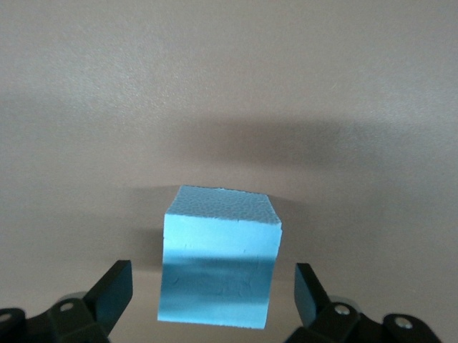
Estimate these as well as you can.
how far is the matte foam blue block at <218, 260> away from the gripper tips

Approx. 3.3 centimeters.

